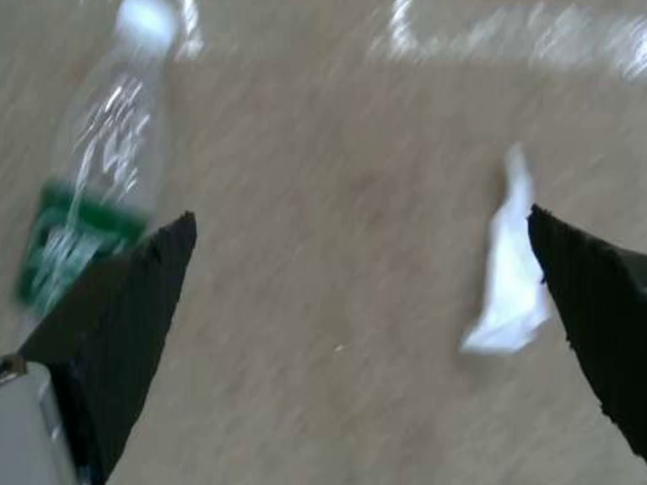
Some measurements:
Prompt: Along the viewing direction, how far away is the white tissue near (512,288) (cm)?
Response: 36.9 centimetres.

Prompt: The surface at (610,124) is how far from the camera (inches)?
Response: 16.8 inches.

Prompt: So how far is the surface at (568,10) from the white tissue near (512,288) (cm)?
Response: 21.8 centimetres.

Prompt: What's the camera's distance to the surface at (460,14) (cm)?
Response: 35.5 centimetres.

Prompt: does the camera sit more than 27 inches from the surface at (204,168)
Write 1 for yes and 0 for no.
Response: 0

